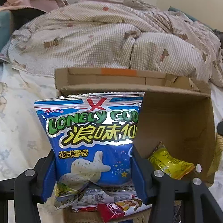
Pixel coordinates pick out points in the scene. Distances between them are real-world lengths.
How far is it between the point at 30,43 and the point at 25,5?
33.5 centimetres

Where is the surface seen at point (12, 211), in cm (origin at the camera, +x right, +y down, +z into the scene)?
(-18.4, 19.8, 16.0)

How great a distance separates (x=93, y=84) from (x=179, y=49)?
37.9 centimetres

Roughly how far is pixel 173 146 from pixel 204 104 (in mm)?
121

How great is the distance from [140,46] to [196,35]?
1.160 ft

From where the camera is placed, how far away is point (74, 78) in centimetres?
32.9

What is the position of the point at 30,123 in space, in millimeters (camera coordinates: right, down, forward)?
(-196, 31, 293)

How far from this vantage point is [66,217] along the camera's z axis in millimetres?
134

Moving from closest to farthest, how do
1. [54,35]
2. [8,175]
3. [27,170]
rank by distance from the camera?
[27,170], [8,175], [54,35]

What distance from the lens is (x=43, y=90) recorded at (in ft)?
1.20

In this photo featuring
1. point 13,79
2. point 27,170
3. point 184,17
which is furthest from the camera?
point 184,17

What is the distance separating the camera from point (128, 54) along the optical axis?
1.445 feet

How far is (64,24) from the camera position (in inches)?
18.47

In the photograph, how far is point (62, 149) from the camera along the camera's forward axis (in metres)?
0.09

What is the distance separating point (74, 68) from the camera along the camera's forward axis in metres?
0.33

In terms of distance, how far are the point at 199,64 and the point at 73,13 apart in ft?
1.76

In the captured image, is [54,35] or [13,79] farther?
[54,35]

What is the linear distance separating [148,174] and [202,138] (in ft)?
0.80

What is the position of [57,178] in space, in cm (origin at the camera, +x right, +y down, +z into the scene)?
(-3.8, 4.9, 8.6)

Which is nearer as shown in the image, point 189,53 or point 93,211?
point 93,211

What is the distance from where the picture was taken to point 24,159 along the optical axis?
237 mm

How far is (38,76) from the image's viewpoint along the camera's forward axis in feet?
1.29

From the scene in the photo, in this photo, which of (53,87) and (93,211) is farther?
(53,87)
